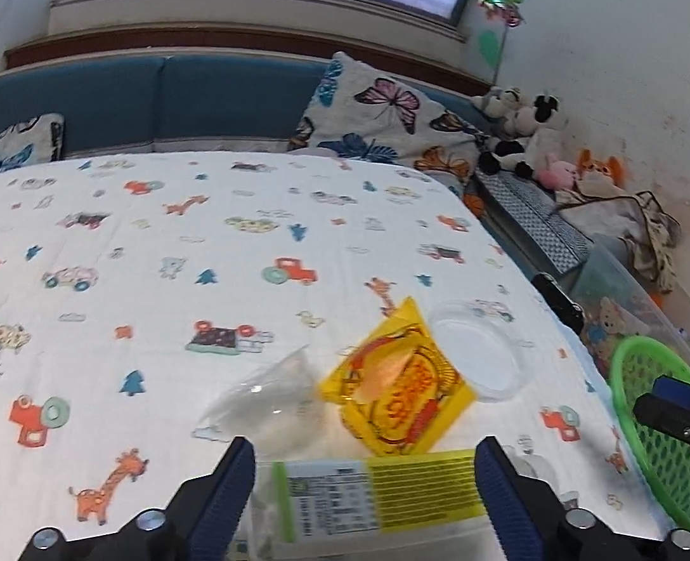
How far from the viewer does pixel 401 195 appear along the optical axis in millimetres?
503

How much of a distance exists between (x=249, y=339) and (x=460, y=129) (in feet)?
3.880

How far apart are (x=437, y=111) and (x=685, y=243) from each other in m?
0.855

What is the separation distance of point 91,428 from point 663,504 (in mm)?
433

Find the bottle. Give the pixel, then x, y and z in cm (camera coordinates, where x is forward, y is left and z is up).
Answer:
(370, 505), at (13.3, -0.9, -8.6)

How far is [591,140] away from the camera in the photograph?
1.084 m

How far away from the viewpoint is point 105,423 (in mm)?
181

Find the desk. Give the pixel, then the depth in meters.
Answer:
(110,292), 0.258 meters

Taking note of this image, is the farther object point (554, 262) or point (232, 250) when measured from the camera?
point (554, 262)

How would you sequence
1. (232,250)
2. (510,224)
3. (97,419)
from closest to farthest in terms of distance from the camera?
(97,419) < (232,250) < (510,224)

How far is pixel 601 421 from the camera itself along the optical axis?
268 mm

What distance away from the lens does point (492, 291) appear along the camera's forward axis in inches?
14.83

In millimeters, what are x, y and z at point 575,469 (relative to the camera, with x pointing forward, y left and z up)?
(225, -170, -133)

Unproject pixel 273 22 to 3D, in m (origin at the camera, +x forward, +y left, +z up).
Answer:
(1.503, 0.334, 1.208)

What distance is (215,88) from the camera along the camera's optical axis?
3.378 feet

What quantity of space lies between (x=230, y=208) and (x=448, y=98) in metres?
1.161

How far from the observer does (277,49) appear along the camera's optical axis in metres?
1.262

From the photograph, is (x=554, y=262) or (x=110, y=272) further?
(x=554, y=262)

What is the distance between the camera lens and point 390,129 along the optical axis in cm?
111.4
